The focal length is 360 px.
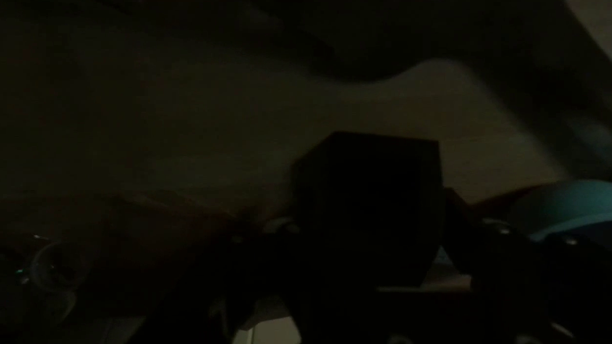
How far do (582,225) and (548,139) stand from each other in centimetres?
3.8

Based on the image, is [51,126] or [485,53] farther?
[51,126]

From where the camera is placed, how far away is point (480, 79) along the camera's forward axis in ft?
0.427

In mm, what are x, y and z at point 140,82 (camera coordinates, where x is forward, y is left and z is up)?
(138, 63, 35)

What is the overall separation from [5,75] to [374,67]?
0.458ft

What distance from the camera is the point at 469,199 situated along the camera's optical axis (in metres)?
0.185

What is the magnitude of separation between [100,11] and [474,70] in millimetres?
128

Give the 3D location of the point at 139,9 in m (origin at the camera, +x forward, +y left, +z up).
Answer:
(0.116, 0.054, 0.052)

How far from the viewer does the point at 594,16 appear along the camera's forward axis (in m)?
0.111

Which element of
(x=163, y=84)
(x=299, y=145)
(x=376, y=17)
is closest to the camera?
(x=376, y=17)

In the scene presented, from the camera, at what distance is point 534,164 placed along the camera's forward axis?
0.164m

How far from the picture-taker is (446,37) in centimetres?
11.8

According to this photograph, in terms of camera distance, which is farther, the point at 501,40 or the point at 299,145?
the point at 299,145

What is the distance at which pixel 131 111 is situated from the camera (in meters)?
0.150

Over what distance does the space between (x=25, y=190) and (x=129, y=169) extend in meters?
0.066

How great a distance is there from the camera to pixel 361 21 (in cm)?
11.3

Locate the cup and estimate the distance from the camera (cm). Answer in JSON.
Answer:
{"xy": [570, 202], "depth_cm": 15.3}

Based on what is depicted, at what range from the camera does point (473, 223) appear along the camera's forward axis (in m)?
0.132
